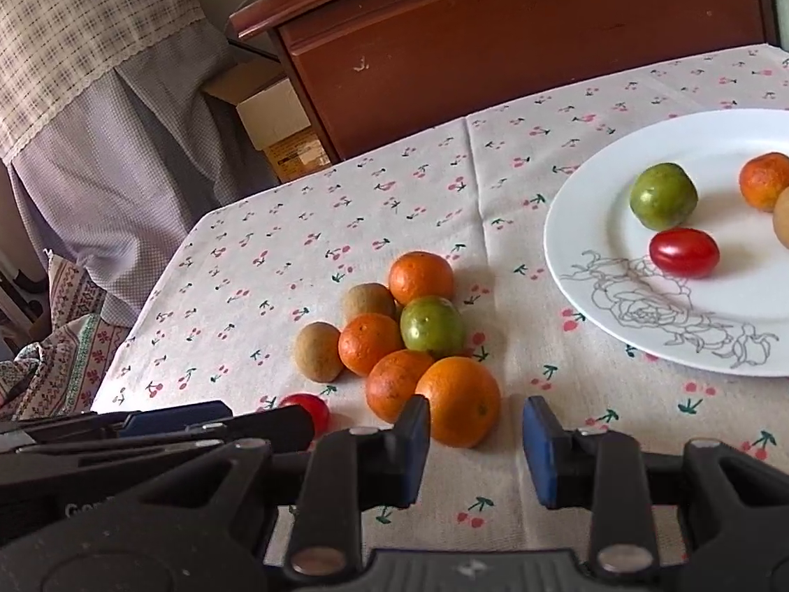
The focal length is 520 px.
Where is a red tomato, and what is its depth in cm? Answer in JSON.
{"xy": [681, 252], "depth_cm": 20.1}
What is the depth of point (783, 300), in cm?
18.0
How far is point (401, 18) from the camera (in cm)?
40.0
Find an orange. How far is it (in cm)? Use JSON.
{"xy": [464, 394], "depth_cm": 17.3}
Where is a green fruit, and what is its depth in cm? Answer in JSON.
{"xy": [662, 198], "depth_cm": 22.0}
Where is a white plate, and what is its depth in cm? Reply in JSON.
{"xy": [775, 312], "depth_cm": 17.7}
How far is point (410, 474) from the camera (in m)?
0.10
